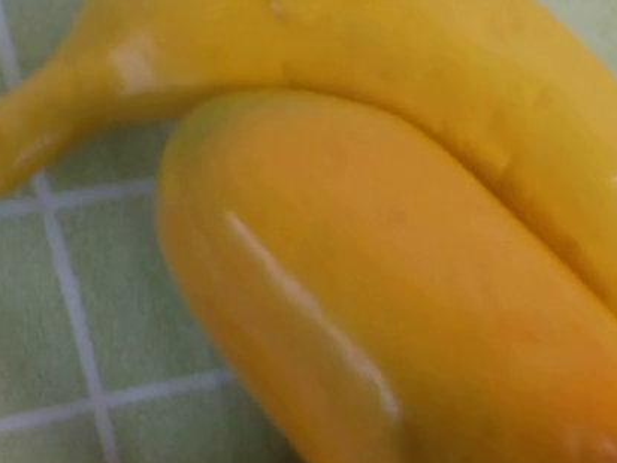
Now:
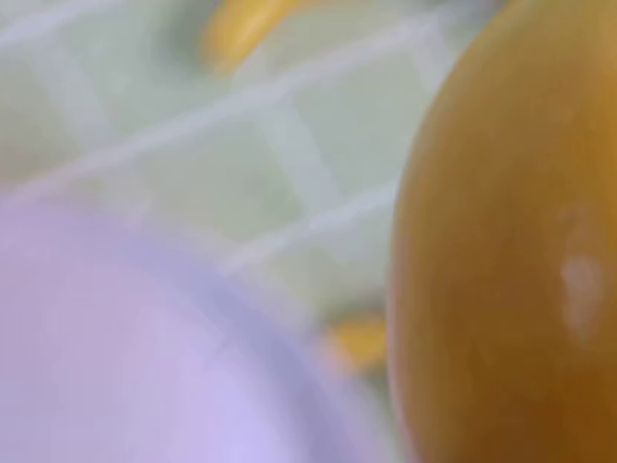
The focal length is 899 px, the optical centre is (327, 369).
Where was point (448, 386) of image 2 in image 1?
moved
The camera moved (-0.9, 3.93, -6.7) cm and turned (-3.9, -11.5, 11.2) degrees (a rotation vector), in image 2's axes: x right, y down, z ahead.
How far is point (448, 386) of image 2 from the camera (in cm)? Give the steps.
In image 1: it moved, so can't triangulate
Depth by eye: about 9.4 cm
